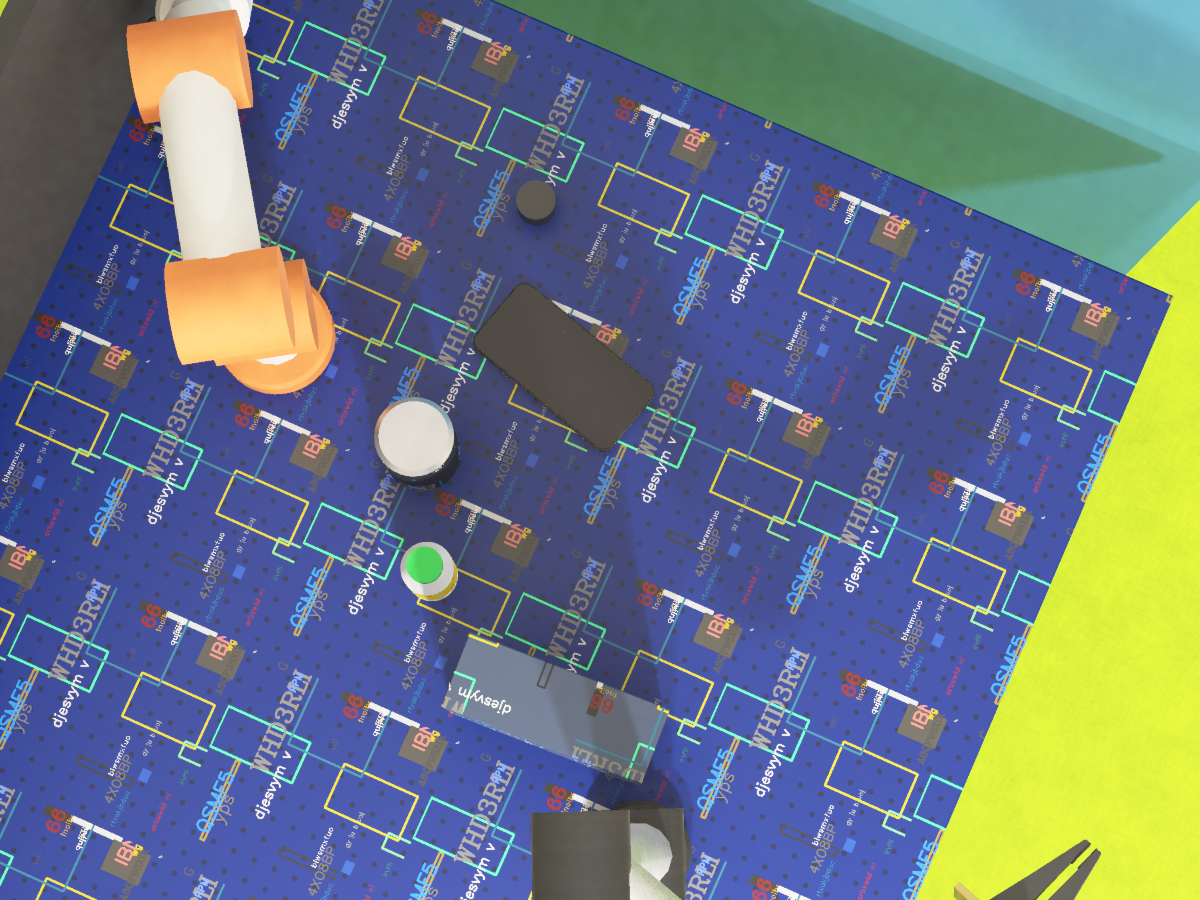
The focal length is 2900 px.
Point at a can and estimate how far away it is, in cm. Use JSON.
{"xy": [417, 444], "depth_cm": 238.6}
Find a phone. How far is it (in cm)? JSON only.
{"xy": [563, 367], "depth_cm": 250.9}
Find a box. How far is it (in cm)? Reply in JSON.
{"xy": [555, 709], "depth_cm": 227.3}
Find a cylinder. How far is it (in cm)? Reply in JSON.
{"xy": [536, 203], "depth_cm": 250.7}
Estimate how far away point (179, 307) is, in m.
2.121
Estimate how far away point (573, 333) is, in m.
2.513
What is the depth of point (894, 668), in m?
2.485
